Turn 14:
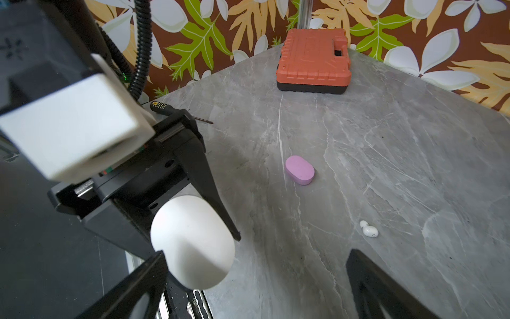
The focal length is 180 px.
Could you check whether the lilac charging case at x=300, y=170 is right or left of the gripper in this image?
right
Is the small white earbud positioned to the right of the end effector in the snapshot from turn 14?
yes
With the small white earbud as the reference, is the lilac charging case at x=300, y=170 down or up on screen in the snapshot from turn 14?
up
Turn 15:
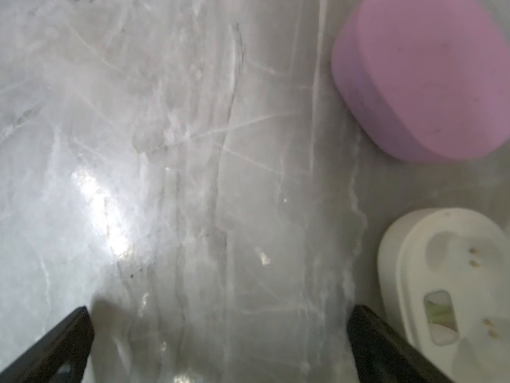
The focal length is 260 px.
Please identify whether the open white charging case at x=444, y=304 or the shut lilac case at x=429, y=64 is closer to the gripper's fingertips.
the open white charging case
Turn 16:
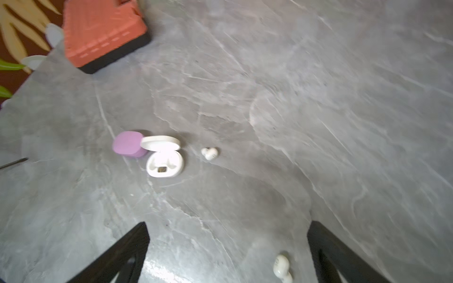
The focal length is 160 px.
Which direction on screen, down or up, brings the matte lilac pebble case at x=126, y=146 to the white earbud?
down
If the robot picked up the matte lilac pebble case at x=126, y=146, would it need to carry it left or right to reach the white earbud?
right
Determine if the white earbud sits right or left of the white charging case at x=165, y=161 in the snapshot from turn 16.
right
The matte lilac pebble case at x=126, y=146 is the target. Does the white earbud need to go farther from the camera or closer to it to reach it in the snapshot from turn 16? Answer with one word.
farther
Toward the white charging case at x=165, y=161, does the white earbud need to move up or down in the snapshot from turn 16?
up
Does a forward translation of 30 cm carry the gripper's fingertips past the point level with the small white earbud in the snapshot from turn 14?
yes
